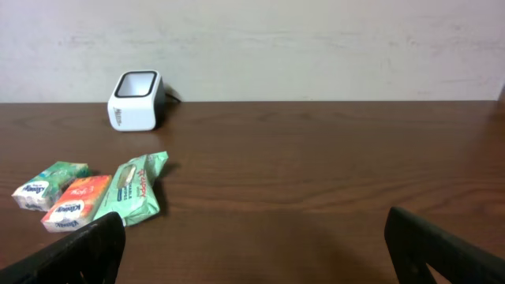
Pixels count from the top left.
which way should the gripper go, right or left, to give the orange pack more room? Return JSON. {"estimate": "right"}
Looking at the image, are the gripper's fingertips to the left or to the right of the teal packet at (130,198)? Return JSON. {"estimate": "right"}
i'm wondering: would 240 mm forward take the fingertips past the teal packet? Return JSON. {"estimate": true}
